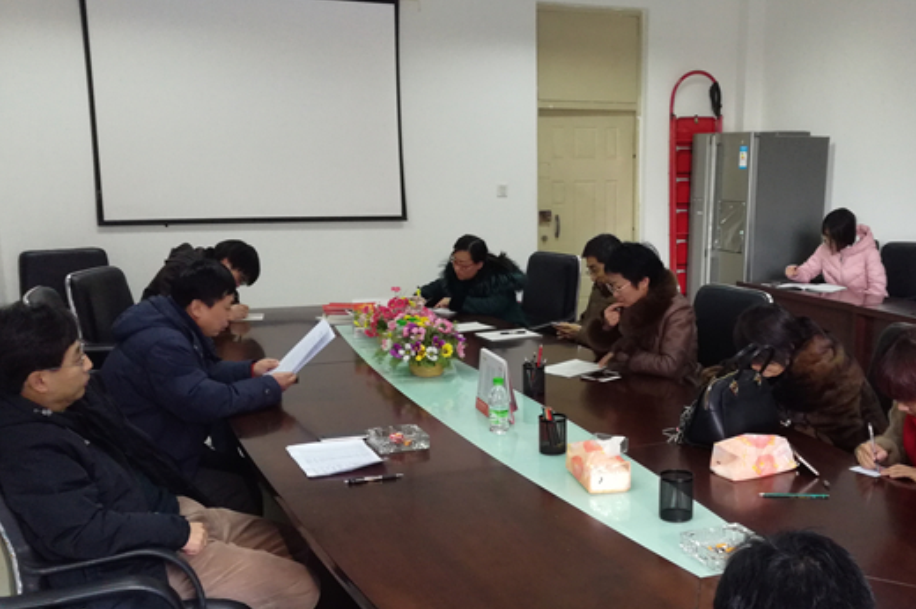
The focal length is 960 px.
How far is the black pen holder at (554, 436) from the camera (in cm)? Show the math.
Edges: (552, 412), (552, 455)
Real size: about 12.6 cm
Size in the image = 455 - 412 = 43 px
Depth = focal length * real size / size in the image = 960 * 12.6 / 43 = 281.3 cm
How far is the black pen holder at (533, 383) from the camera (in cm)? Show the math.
Edges: (532, 358), (532, 398)
Real size: about 14.2 cm
Size in the image = 398 - 358 = 40 px
Depth = focal length * real size / size in the image = 960 * 14.2 / 40 = 340.8 cm
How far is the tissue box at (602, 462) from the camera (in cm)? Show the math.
Edges: (565, 465), (630, 465)
Real size: about 17.6 cm
Size in the image = 630 - 565 = 65 px
Depth = focal length * real size / size in the image = 960 * 17.6 / 65 = 259.9 cm
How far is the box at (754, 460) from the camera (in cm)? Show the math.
Edges: (709, 468), (793, 451)
Real size: about 24.1 cm
Size in the image = sqrt((793 - 709)^2 + (468 - 451)^2) = 86 px
Depth = focal length * real size / size in the image = 960 * 24.1 / 86 = 269.0 cm
